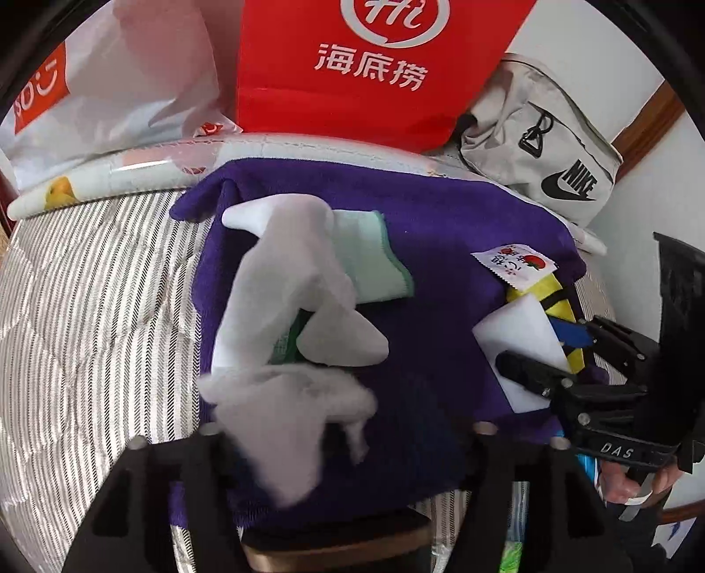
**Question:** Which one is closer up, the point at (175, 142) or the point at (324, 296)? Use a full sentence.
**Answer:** Of the point at (175, 142) and the point at (324, 296), the camera is closer to the point at (324, 296).

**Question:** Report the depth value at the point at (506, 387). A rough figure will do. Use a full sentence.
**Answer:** The image puts the point at (506, 387) at a depth of 17 cm.

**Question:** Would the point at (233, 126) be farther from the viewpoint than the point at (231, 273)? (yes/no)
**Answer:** yes

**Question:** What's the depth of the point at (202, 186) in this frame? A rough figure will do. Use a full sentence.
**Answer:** Seen from the camera, the point at (202, 186) lies at a depth of 14 cm.

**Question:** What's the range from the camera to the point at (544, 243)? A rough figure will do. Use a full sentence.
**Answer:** The distance between the lens and the point at (544, 243) is 23 cm.

